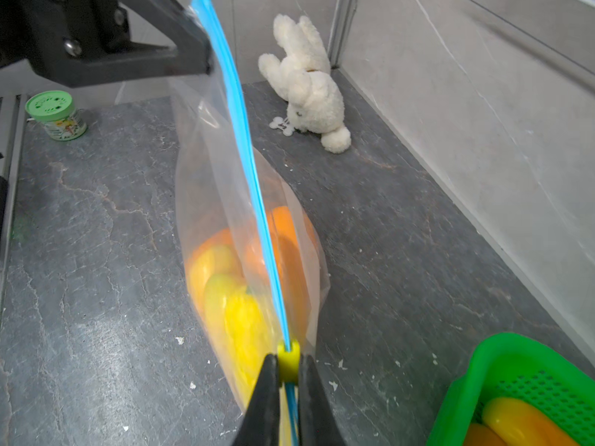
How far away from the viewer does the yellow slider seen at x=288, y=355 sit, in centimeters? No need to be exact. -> approximately 9 centimeters
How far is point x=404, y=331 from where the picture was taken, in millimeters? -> approximately 347 millimeters
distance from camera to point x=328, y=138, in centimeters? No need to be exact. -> approximately 50 centimeters
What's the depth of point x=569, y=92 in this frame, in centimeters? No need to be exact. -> approximately 33 centimeters
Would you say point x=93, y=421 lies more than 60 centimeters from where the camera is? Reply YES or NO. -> NO
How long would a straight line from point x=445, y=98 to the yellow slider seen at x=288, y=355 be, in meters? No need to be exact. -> approximately 0.54 meters
